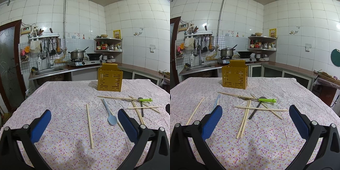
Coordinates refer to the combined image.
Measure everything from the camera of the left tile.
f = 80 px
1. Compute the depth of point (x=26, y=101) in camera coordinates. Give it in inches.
Roughly 14.5 inches.
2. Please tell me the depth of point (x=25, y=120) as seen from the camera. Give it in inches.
About 9.4 inches.
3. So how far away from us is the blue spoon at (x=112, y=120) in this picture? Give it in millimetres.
It's 267 millimetres away.
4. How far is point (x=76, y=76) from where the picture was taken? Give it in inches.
The depth is 50.8 inches.
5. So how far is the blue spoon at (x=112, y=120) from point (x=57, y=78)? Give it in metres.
About 1.034 metres, straight-line.
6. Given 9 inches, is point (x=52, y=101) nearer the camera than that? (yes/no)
no
